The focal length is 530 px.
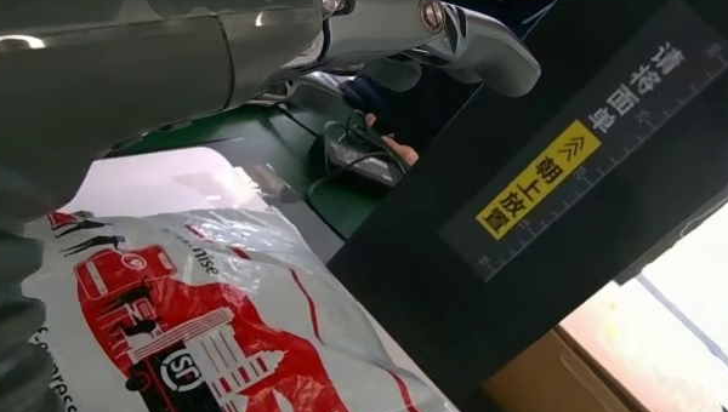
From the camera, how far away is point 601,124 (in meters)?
0.30

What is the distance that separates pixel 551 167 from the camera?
317mm

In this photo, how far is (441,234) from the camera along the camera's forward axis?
1.180ft

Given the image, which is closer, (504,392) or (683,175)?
(683,175)

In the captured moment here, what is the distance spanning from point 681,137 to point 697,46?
4.9 cm

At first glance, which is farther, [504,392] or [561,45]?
[504,392]

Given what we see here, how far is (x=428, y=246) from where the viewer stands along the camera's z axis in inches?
14.41

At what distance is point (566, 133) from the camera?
308 millimetres

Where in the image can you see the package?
(226, 364)

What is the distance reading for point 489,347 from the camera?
361 millimetres

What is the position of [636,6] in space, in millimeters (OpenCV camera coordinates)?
(151, -110, 277)

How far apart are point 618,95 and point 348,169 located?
0.34m

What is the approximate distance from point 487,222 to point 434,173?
0.157ft

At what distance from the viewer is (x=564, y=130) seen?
308mm

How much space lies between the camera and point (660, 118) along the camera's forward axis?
0.28 m

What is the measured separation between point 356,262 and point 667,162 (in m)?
0.22

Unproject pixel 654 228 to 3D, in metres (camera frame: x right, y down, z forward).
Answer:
(0.172, 0.013, 0.297)
